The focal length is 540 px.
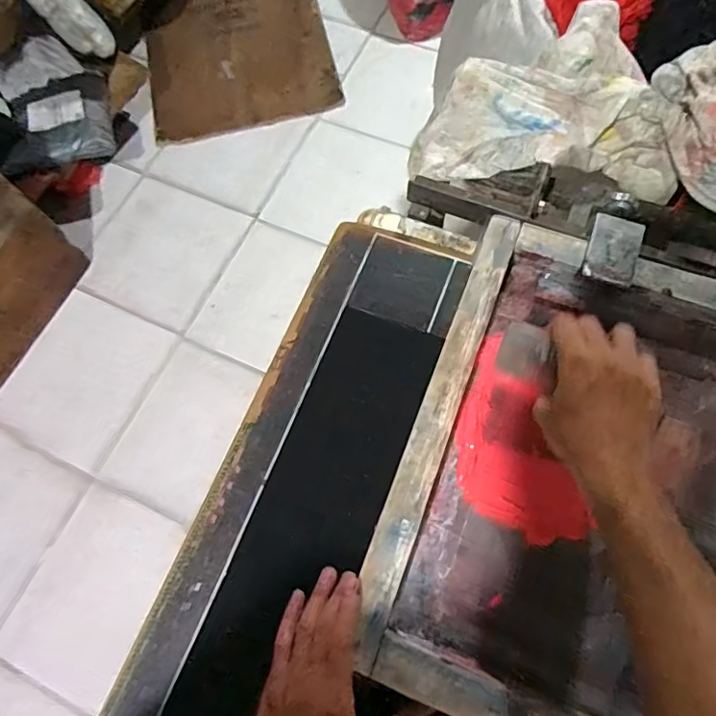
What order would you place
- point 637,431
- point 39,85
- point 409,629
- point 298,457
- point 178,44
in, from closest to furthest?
point 637,431 < point 409,629 < point 298,457 < point 39,85 < point 178,44

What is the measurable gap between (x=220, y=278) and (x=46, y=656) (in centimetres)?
97.6

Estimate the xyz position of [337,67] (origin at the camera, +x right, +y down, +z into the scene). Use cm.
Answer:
(-6.4, -96.1, 174.7)

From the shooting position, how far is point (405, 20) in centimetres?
170.6

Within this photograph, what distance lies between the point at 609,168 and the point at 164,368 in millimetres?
1170

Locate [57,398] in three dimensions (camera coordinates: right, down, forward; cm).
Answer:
(-79.1, 10.2, 148.3)

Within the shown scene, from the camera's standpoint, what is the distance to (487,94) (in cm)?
66.0

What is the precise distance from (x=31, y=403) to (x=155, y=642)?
3.868 feet

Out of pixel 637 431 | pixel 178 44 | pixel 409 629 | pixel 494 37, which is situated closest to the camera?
pixel 637 431

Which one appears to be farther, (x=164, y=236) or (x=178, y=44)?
(x=178, y=44)

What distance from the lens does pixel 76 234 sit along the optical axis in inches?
64.75

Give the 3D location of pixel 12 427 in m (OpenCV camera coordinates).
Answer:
(-0.890, 0.174, 1.460)

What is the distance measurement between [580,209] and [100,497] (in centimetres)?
125.5

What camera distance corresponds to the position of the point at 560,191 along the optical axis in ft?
2.260

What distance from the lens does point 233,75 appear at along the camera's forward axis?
1.755 metres

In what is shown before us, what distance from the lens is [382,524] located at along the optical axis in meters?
0.505

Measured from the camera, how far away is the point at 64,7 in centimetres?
132.5

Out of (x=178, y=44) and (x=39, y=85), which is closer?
(x=39, y=85)

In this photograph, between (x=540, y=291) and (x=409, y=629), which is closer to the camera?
(x=409, y=629)

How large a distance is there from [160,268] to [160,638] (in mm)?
1214

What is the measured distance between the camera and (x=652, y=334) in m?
0.578

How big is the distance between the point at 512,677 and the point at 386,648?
0.111 metres

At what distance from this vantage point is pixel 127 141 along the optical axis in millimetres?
1679
